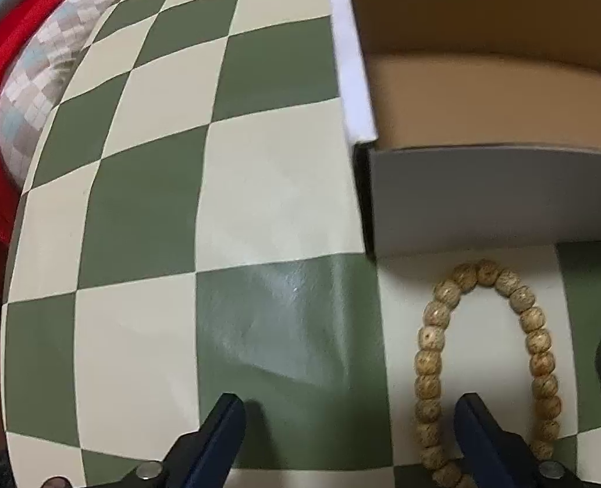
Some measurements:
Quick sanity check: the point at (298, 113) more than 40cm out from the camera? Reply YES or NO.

NO

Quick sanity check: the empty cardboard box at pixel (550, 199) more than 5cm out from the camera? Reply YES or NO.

YES

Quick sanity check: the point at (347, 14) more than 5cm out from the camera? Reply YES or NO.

YES

